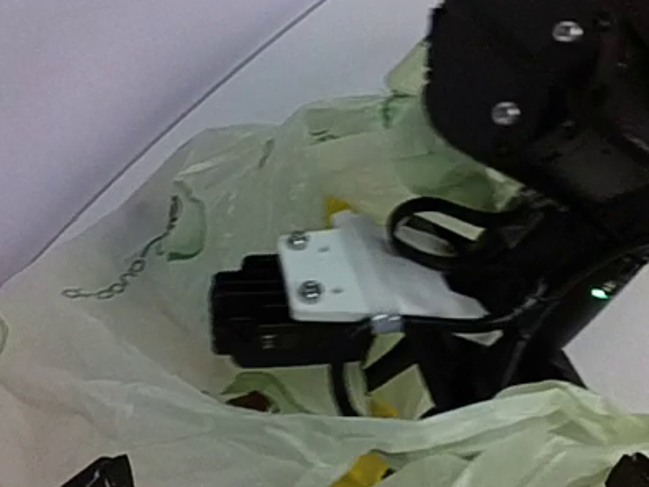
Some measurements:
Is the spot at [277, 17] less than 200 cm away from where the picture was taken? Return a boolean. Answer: true
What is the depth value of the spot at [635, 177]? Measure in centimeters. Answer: around 13.7 cm
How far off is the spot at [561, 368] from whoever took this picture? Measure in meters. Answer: around 0.204 m
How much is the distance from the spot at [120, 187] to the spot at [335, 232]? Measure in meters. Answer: around 0.436 m
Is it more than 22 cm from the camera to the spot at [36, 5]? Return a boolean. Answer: true
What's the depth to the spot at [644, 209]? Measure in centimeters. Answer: around 15.7 cm
